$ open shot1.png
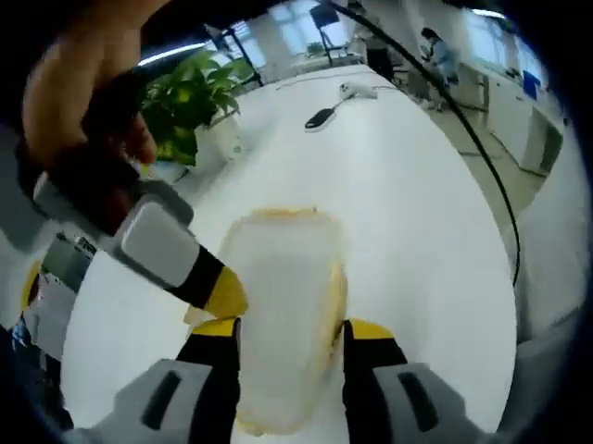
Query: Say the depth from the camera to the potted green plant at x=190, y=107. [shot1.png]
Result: The camera is separated from the potted green plant at x=190, y=107 by 0.302 m.
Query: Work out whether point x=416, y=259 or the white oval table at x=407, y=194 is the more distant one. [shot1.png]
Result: Depth comparison of point x=416, y=259 and the white oval table at x=407, y=194: the farther is the white oval table at x=407, y=194.
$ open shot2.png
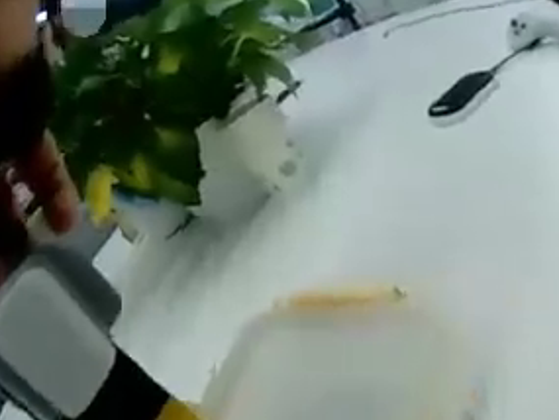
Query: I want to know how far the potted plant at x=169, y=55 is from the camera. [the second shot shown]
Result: The z-distance from the camera to the potted plant at x=169, y=55 is 0.399 m.
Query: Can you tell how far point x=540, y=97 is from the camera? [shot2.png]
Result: Looking through the camera, point x=540, y=97 is about 0.376 m away.
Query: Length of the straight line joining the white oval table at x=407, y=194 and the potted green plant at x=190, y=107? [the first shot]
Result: The distance of the white oval table at x=407, y=194 from the potted green plant at x=190, y=107 is about 0.427 m.
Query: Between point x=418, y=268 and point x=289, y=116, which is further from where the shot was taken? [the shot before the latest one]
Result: As for point x=289, y=116 and point x=418, y=268, the farther away is point x=289, y=116.
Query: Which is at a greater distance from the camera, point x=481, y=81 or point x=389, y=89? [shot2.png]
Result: Given point x=481, y=81 and point x=389, y=89, the farther one from the lens is point x=389, y=89.
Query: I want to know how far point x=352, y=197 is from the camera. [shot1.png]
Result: Seen from the camera, point x=352, y=197 lies at a depth of 0.262 m.
